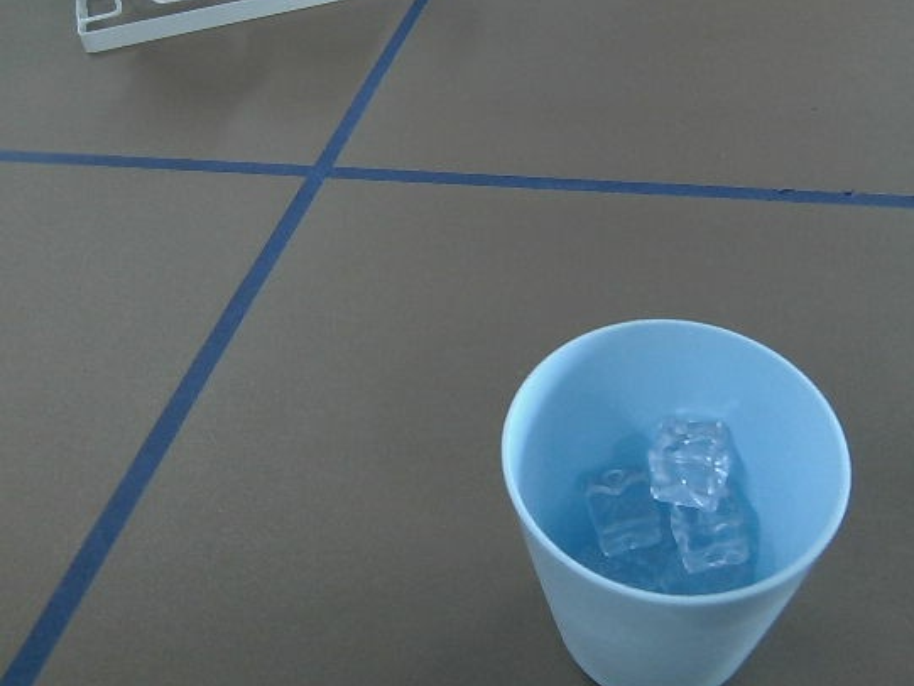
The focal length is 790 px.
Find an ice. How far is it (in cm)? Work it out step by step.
Position in the image: (693, 455)
Edges: (681, 504), (697, 421)
Apparent size = √((697 − 681)² + (504 − 421)²) = 85 px
Real size ≈ 2.3 cm
Depth = focal length × real size ÷ apparent size = 790 × 2.3 ÷ 85 = 21.4 cm
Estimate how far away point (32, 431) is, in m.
0.296
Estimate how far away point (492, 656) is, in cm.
22.9
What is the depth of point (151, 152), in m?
0.434
